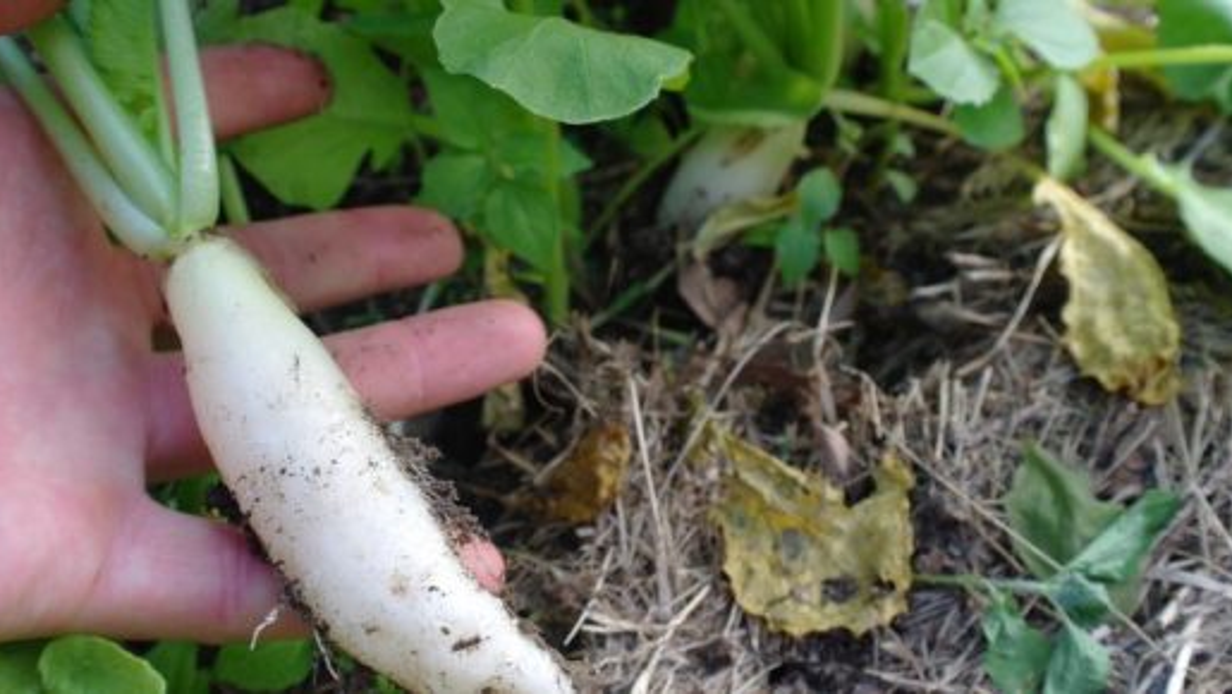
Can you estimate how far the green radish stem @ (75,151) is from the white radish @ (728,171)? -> 17.6 cm
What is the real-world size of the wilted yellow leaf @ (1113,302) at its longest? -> 6.2 cm
